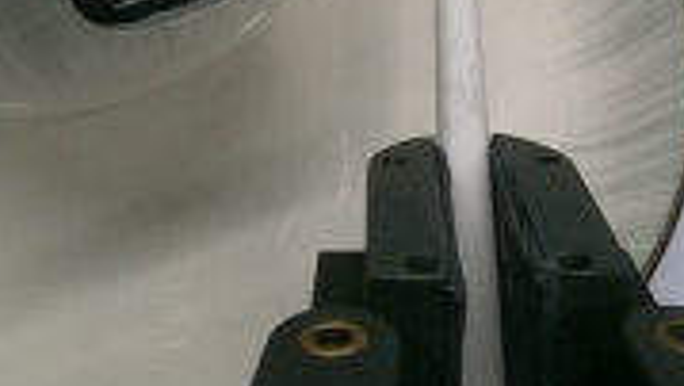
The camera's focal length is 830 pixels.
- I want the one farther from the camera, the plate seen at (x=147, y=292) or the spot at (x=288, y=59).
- the spot at (x=288, y=59)
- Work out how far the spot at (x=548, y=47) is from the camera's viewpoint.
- about 16 cm
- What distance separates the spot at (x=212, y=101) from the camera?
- about 16 cm
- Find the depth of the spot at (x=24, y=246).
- about 15 cm
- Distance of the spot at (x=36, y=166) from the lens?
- about 15 cm
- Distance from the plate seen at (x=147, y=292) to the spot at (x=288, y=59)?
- about 5 cm
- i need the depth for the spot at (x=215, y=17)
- about 12 cm
